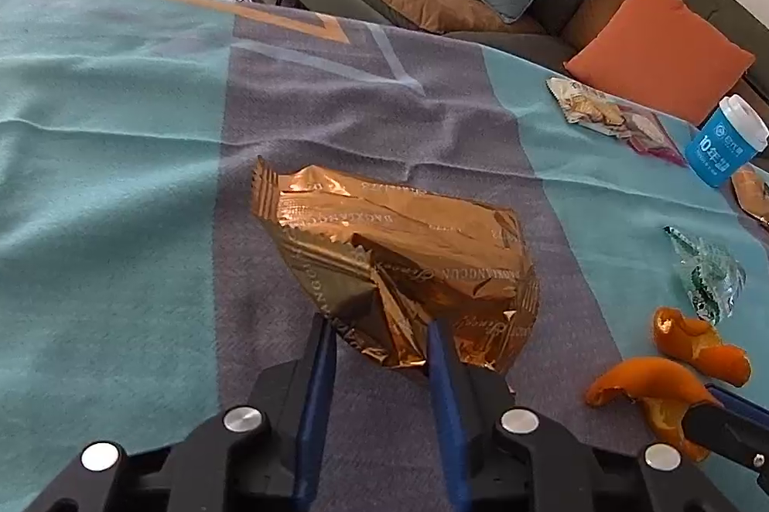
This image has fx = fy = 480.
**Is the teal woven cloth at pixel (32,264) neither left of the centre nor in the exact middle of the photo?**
no

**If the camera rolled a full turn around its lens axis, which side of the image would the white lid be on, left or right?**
right

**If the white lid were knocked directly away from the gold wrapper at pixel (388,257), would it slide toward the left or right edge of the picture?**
right

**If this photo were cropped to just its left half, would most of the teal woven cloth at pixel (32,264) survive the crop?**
yes

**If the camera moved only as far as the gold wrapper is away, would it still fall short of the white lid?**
yes

